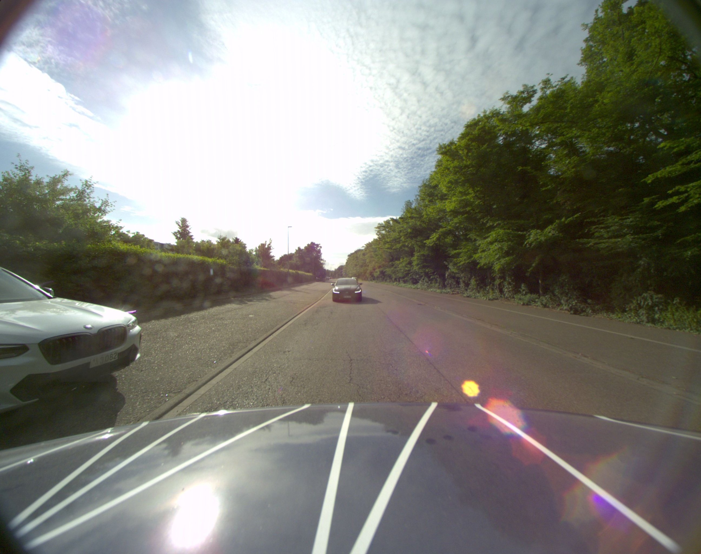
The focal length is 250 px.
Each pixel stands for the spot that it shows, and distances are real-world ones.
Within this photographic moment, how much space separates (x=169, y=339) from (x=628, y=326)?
12.6 meters

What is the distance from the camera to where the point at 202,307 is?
11665mm

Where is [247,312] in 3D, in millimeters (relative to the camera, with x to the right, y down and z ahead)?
(-4526, 1427, 10708)

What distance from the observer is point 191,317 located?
924 centimetres

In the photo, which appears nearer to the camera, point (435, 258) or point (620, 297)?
point (620, 297)

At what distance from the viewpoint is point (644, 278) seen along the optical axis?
8401 mm

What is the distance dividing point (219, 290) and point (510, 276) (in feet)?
61.5

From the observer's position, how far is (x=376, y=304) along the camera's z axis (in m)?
13.0

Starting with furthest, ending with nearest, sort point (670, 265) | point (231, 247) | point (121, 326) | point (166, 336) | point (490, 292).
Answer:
point (231, 247) > point (490, 292) > point (670, 265) > point (166, 336) > point (121, 326)

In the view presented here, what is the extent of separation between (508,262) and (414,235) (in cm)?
1362

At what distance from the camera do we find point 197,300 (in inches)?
554

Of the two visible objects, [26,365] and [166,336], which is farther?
[166,336]

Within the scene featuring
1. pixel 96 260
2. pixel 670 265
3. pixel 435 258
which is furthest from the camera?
pixel 435 258

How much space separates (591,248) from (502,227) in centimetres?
366

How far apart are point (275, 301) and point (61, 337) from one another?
1310 cm

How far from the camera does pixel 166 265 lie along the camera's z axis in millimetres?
11634

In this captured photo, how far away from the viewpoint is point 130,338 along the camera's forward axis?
11.7 ft

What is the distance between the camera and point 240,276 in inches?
817

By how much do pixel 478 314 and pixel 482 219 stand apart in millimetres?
9306

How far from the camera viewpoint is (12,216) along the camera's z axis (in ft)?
29.1

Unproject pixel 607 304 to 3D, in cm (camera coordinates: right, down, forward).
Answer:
(967, 94, 930)

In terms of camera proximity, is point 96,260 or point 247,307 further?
point 247,307

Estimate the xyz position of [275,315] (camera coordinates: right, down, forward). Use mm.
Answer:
(-3165, 1486, 10163)
